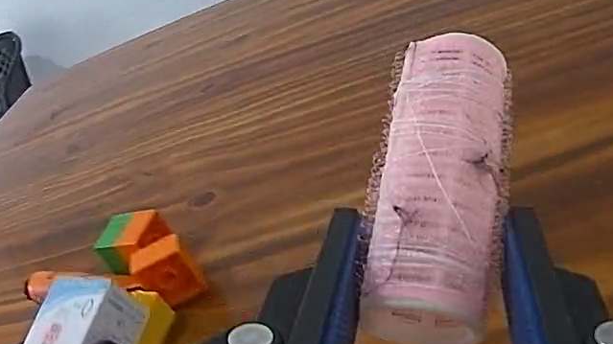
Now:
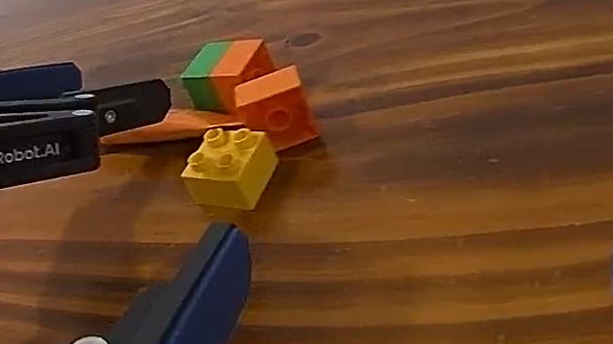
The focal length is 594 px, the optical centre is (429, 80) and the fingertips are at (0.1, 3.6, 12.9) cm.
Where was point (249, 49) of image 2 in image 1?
[145, 219]
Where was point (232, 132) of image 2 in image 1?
[132, 294]
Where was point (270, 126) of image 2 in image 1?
[161, 285]
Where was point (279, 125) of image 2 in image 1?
[169, 284]
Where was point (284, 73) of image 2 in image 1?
[168, 239]
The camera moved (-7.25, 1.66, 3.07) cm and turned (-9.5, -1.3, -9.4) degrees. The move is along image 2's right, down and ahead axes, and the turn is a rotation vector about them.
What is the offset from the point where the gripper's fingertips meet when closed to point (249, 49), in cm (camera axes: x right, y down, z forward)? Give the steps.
Match in image 1: (145, 219)
Lens distortion: too large to triangulate
Depth by eye ≈ 29.3 cm
Right of the camera ≈ -9.2 cm
Down from the camera ≈ -1.6 cm
Offset = (right, down, depth) − fingertips = (-9.2, -1.6, 29.3) − (0.1, 3.6, 12.9) = (-9.3, -5.2, 16.4) cm
Between the fingers? no
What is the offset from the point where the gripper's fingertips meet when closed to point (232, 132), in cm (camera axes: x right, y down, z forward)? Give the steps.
Match in image 1: (132, 294)
Lens distortion: too large to triangulate
Depth by eye ≈ 25.9 cm
Right of the camera ≈ -9.0 cm
Down from the camera ≈ 2.4 cm
Offset = (right, down, depth) − fingertips = (-9.0, 2.4, 25.9) − (0.1, 3.6, 12.9) = (-9.1, -1.2, 13.0) cm
Between the fingers? no
